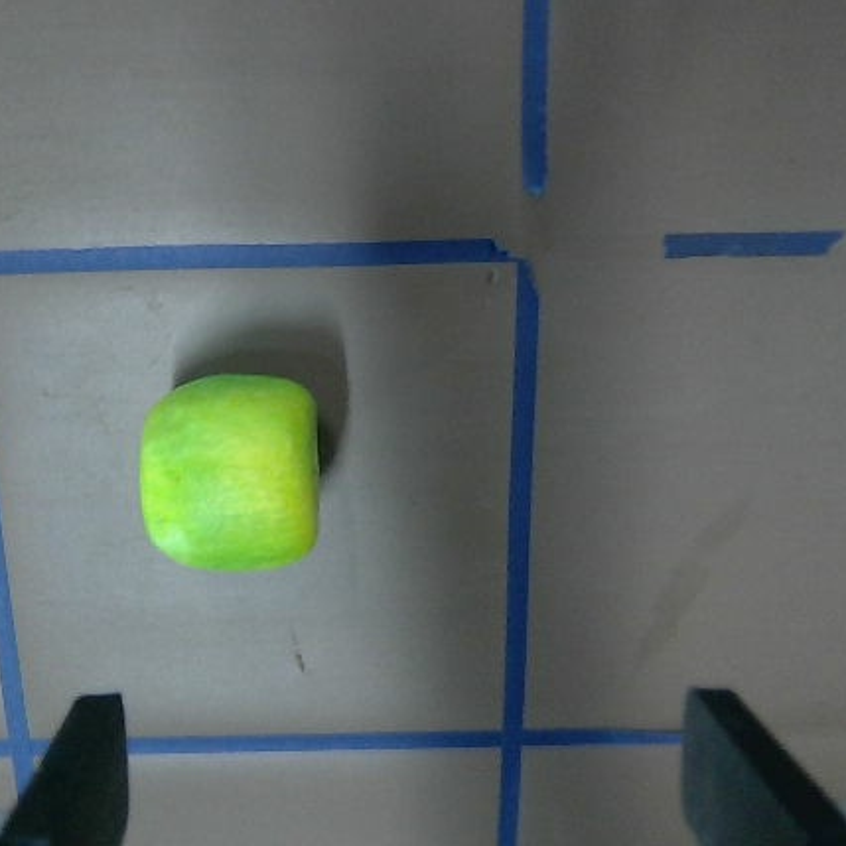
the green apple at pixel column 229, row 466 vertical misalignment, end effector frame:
up by 0.6 centimetres
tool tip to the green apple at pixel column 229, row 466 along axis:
17.3 centimetres
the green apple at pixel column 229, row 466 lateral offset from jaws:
left by 5.2 centimetres
